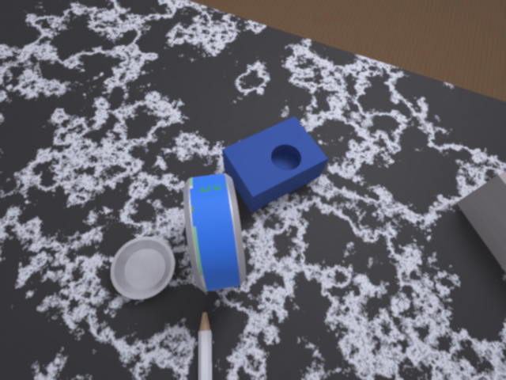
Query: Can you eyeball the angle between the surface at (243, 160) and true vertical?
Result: roughly 90 degrees
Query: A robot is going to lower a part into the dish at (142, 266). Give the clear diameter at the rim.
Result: roughly 4.6 cm
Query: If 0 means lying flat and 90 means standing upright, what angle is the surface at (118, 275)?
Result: roughly 47 degrees
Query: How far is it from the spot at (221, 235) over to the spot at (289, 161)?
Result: roughly 12.8 cm
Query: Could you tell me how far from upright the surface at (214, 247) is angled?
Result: roughly 57 degrees
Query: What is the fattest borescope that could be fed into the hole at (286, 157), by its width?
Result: roughly 2.7 cm
